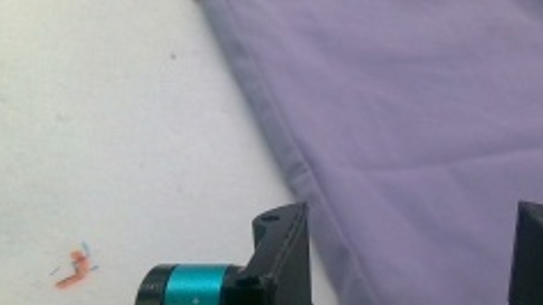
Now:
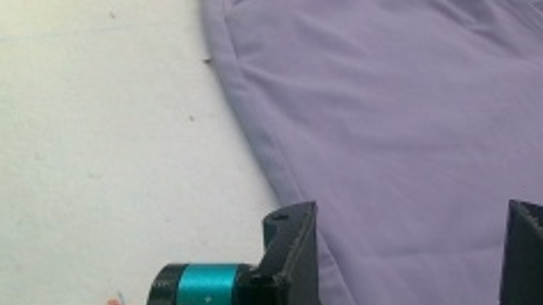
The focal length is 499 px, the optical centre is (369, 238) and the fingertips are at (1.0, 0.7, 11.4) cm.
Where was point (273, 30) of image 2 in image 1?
out of view
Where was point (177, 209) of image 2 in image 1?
[153, 154]
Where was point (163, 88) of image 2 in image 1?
[144, 24]
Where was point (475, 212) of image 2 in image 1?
[465, 122]
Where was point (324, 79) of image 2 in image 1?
out of view
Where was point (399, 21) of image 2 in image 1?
out of view
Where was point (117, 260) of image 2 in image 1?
[84, 208]
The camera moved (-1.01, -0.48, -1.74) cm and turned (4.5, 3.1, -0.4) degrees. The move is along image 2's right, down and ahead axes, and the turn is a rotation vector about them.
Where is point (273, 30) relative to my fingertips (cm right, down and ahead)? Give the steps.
In image 1: out of view, so can't triangulate
Depth ≈ 26.1 cm
Right of the camera = (x − centre x) × depth / focal length = (273 − 369) × 26.1 / 499 = -5.0 cm
Down from the camera = (y − centre y) × depth / focal length = (30 − 238) × 26.1 / 499 = -10.9 cm
Offset = (right, down, depth) − fingertips = (-5.0, -10.9, 26.1) − (1.0, 0.7, 11.4) = (-6.0, -11.6, 14.7) cm
Would the fingertips close on that exact spot? no
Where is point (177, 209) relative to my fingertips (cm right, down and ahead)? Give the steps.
In image 1: (153, 154)
Lens distortion: small
Corrected for the turn = (153, 154) rotated by (-4.5, -3.1, 0.4) degrees = (123, 191)
Parallax in x = 123 − 177 = -54 px
Pixels from centre = 123 − 369 = -246 px
Depth = (focal length × move right − pixels from centre × move ahead) / parallax = (499 × (-1.01) − (-246) × (-1.74)) / (-54) = (-503.99 − 428.04) / (-54) = -932.03 / (-54) = 17.3 cm
Right of the camera = (x − centre x) × depth / focal length = (177 − 369) × 17.3 / 499 = -6.7 cm
Down from the camera = (y − centre y) × depth / focal length = (209 − 238) × 17.3 / 499 = -1.0 cm
Offset = (right, down, depth) − fingertips = (-6.7, -1.0, 17.3) − (1.0, 0.7, 11.4) = (-7.7, -1.7, 5.9) cm
Would the fingertips close on that exact spot? no
